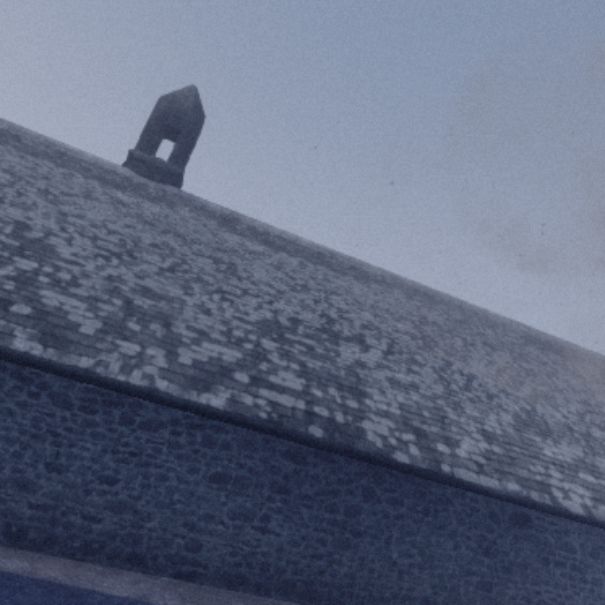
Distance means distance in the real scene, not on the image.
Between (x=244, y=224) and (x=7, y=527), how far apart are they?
10757mm

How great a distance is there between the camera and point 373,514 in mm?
11464

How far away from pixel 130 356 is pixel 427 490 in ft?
22.7

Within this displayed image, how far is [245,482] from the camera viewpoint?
1083cm

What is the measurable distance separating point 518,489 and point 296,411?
5.66 m

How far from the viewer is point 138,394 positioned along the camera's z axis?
1031cm

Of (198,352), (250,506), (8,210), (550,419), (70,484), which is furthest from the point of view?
(550,419)

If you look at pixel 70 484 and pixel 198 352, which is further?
pixel 198 352

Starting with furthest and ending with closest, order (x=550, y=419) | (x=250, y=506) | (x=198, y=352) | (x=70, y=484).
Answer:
(x=550, y=419), (x=198, y=352), (x=250, y=506), (x=70, y=484)

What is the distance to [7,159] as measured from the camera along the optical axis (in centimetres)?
1501

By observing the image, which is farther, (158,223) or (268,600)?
(158,223)

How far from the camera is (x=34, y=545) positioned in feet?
32.1

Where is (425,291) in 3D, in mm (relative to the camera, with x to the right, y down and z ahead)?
(4780, -484, 19647)

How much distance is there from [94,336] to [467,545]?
358 inches

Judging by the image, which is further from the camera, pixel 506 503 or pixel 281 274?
pixel 281 274

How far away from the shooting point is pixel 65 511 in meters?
9.96

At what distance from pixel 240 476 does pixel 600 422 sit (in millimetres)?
12471

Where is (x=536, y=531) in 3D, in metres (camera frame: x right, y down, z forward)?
(5.49, 5.24, 12.49)

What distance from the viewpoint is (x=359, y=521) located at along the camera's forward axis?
11.4 m

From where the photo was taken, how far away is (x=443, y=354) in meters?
16.2

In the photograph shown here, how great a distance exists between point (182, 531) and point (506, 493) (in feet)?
23.1

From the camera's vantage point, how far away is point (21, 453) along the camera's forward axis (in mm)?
9873

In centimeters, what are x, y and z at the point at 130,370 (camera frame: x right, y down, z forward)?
(-322, 122, 1056)
